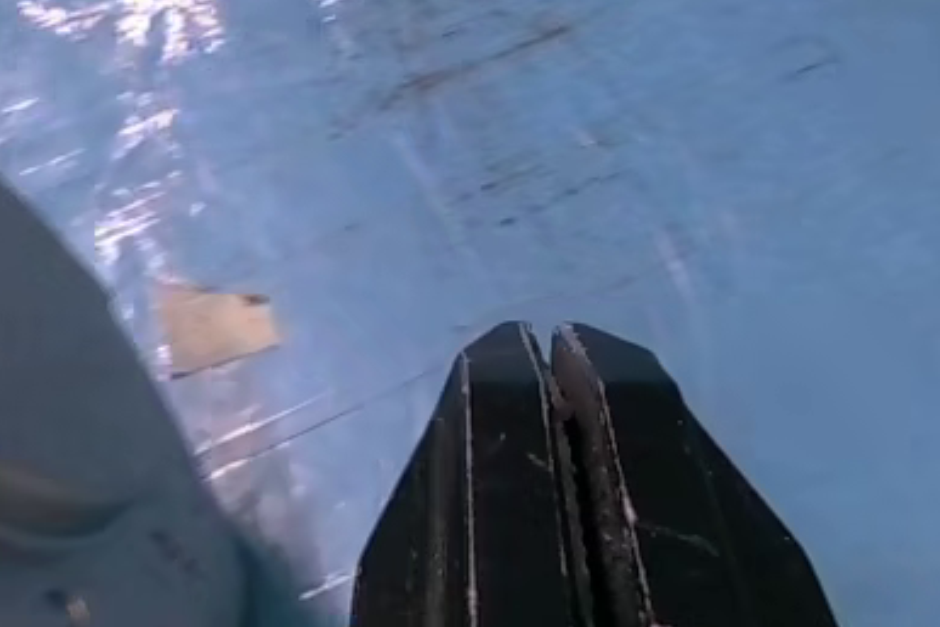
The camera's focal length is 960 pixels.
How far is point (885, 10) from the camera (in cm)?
23.5
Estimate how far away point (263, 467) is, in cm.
18.3
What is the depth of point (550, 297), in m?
0.197
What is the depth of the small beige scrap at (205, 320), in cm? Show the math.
True size ~ 2.4 cm
Edges: (163, 330), (270, 306)
Apparent size = sqrt((270 - 163)**2 + (330 - 306)**2) = 110 px
Depth = focal length * true size / apparent size = 960 * 2.4 / 110 = 20.9 cm
